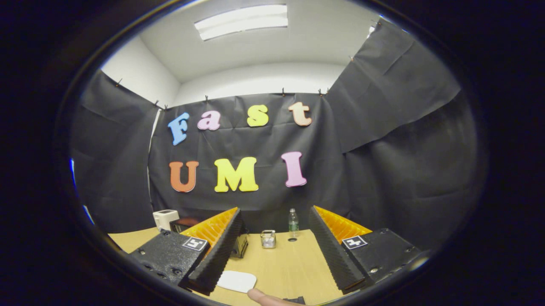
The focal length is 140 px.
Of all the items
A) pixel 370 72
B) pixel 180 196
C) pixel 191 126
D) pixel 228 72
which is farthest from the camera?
pixel 228 72

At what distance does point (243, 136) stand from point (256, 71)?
1.706 meters

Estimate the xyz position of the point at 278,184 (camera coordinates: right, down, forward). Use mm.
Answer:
(36, 250, 1030)

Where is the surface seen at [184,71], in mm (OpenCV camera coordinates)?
(-1757, -1895, 1731)

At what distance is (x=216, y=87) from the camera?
6.225ft

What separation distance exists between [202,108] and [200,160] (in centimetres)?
65.8

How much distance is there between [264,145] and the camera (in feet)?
3.787

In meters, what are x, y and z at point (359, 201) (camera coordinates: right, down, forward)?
(0.632, 0.381, 0.811)

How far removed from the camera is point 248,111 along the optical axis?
1248mm

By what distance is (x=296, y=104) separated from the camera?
128.5 centimetres

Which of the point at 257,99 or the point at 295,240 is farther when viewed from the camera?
the point at 257,99

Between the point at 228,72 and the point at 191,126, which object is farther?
the point at 228,72

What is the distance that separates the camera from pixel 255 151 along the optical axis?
1.131 m

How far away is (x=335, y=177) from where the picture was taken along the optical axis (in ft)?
3.342

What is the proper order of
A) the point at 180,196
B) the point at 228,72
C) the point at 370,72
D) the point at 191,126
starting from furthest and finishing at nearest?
1. the point at 228,72
2. the point at 191,126
3. the point at 180,196
4. the point at 370,72

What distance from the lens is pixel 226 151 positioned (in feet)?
3.670

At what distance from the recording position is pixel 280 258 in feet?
1.521

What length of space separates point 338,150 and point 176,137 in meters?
1.533

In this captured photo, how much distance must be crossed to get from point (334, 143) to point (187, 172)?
1312 mm

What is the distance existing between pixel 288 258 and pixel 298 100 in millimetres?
1482

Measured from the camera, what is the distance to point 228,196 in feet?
3.253

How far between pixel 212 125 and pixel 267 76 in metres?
1.465

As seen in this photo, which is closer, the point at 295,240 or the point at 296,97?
the point at 295,240
